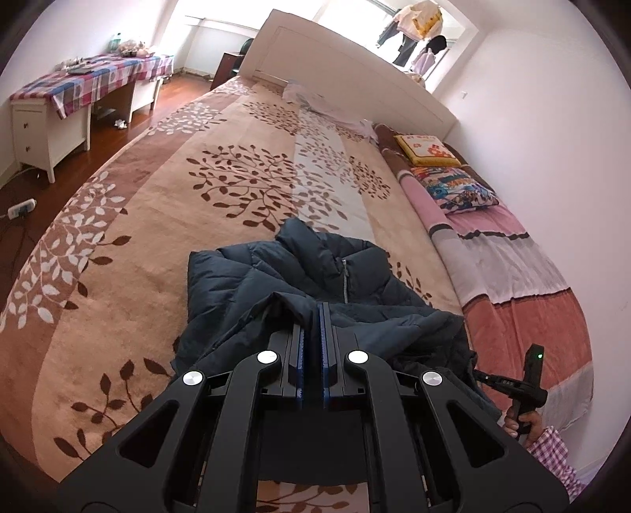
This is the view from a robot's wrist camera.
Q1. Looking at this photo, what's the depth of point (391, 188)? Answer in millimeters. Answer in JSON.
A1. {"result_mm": 1024}

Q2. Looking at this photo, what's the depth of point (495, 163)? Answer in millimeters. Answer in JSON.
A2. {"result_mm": 1238}

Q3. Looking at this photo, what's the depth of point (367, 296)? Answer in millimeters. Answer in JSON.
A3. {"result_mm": 459}

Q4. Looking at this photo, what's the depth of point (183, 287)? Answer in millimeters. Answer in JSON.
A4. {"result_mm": 313}

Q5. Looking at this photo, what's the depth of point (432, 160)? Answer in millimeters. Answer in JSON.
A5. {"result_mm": 1269}

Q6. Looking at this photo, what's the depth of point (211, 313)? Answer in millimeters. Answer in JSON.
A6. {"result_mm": 251}

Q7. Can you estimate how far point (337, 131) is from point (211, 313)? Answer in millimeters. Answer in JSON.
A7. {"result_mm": 1295}

